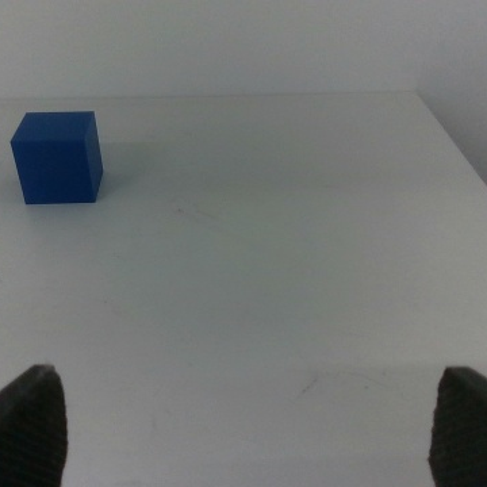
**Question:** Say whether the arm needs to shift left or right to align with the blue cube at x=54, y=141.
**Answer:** Left

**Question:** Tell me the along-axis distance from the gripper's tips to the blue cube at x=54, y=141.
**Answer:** 32.3 cm

